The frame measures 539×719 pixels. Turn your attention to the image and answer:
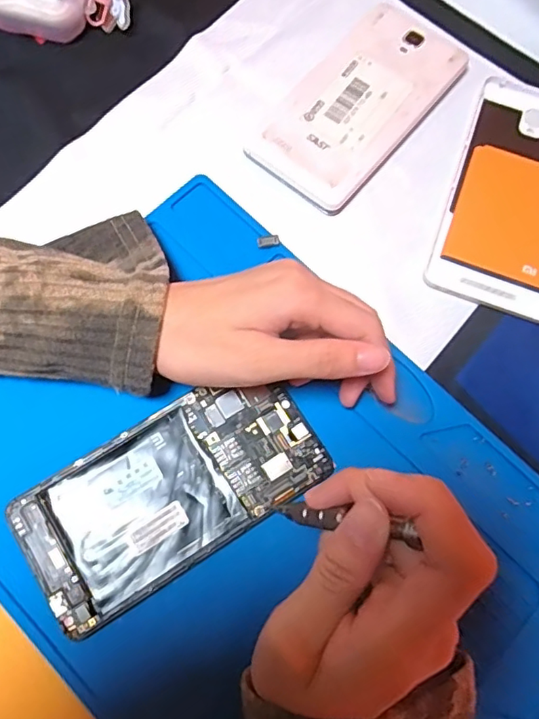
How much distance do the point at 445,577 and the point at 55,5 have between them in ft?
1.219

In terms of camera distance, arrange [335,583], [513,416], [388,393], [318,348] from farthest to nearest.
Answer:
1. [513,416]
2. [388,393]
3. [318,348]
4. [335,583]

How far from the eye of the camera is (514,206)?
32.7 cm

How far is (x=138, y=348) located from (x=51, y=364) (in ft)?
0.147

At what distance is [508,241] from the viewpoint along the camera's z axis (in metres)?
0.320

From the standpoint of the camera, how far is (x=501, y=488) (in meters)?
0.280

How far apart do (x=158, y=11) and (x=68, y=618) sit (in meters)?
0.366

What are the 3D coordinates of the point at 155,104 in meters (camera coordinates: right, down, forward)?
(-0.071, -0.157, 0.338)

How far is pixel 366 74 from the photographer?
13.45 inches

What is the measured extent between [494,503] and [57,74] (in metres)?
0.360

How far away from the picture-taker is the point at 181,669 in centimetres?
24.8

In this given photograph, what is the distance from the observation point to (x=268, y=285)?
0.241 meters

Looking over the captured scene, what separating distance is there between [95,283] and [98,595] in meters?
0.145

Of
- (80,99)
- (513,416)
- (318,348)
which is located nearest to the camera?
(318,348)

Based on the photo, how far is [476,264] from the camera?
316mm

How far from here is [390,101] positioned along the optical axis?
1.099 feet

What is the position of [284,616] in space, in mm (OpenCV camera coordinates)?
(5, 90, 189)

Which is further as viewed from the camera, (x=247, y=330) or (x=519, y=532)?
(x=519, y=532)

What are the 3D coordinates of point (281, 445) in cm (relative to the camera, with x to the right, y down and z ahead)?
(0.6, 4.3, 27.2)

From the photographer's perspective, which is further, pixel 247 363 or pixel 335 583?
pixel 247 363

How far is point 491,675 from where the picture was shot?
0.253 m

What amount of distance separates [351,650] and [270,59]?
13.06 inches
